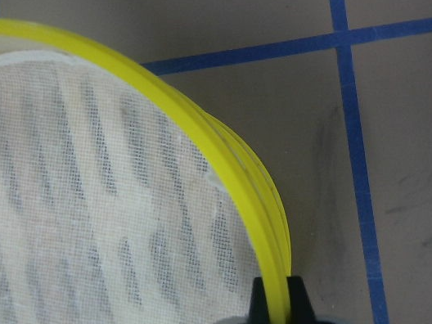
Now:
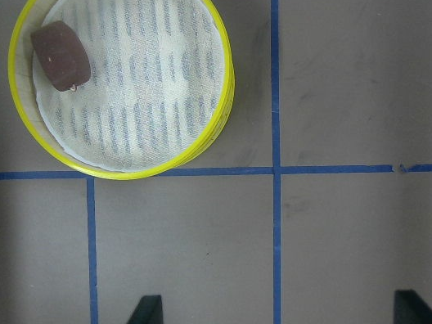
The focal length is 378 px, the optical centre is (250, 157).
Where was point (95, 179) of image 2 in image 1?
out of view
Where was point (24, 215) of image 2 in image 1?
out of view
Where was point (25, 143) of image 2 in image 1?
out of view
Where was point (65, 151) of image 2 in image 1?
out of view
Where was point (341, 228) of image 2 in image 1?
out of view
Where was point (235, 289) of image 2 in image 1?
out of view
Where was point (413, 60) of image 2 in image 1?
out of view
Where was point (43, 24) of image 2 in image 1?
out of view
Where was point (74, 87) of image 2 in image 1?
out of view
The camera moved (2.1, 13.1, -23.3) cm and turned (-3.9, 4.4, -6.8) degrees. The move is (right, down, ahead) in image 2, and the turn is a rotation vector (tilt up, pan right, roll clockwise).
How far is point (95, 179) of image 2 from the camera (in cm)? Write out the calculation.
Same point in image 1: out of view, so can't triangulate
Depth ≈ 49.8 cm
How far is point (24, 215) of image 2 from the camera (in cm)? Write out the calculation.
Same point in image 1: out of view, so can't triangulate
Depth ≈ 49.5 cm
